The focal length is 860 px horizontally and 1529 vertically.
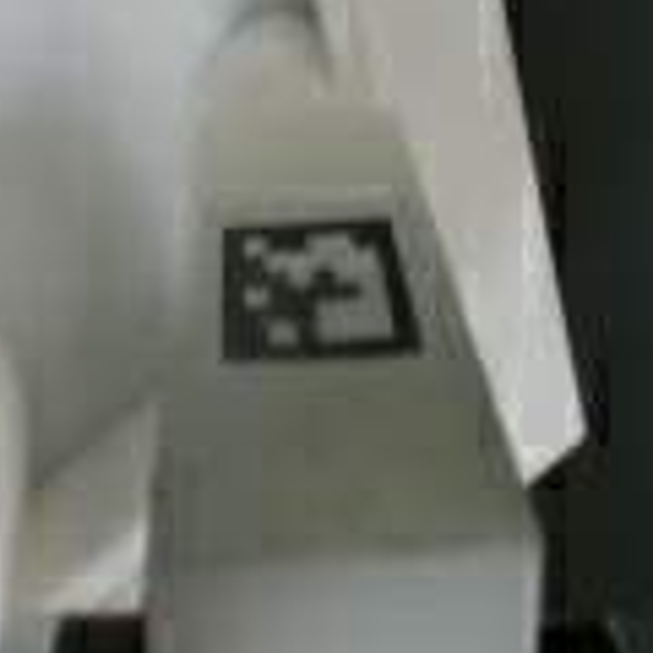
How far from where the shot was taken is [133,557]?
0.476 ft

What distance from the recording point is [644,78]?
6.44 inches

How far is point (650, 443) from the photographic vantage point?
0.597 ft

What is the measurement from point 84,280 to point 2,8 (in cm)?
3.1

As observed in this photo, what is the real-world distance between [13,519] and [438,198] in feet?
0.260

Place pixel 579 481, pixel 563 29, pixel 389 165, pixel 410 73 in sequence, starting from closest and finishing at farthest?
1. pixel 389 165
2. pixel 410 73
3. pixel 563 29
4. pixel 579 481

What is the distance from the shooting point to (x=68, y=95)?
0.484ft

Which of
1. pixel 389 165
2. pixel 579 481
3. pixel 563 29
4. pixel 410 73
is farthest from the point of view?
pixel 579 481

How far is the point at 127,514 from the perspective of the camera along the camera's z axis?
0.492 feet

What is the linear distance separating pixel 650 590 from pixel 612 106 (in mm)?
62

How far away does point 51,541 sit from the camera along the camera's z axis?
153 mm

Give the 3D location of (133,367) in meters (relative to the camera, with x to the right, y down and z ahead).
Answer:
(-0.037, 0.004, 0.161)

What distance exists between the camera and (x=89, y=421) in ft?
0.533

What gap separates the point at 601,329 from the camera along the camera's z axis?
0.174m

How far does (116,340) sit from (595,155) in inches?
3.64

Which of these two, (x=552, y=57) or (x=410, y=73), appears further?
(x=552, y=57)

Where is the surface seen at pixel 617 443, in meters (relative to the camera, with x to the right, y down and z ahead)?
(0.059, 0.013, 0.181)

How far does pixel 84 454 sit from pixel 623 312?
0.106m

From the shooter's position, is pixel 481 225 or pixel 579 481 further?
pixel 579 481

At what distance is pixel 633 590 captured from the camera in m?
0.190

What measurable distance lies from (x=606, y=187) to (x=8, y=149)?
0.111 m

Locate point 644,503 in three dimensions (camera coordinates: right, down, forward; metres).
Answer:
(0.066, 0.020, 0.185)

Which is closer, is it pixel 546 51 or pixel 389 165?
pixel 389 165
